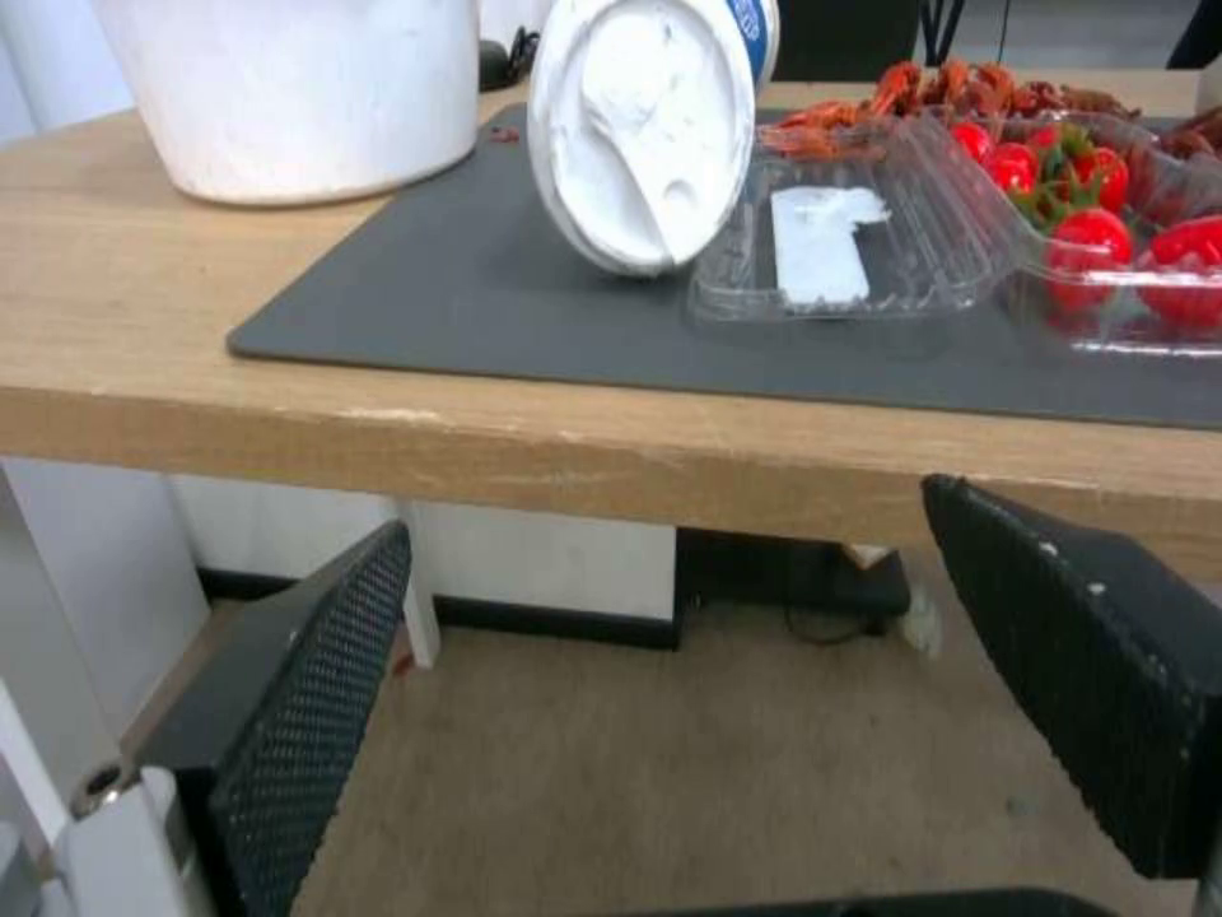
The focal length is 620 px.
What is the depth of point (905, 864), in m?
0.853
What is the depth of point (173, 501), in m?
1.070
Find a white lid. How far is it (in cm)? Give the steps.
Pixel: (642, 87)
Edges: (528, 137), (751, 137)
Span in pixels = 751 - 528 = 223 px
True span: about 8.3 cm
Depth = focal length * true span / span in pixels = 620 * 8.3 / 223 = 23.1 cm
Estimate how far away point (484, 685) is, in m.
1.054
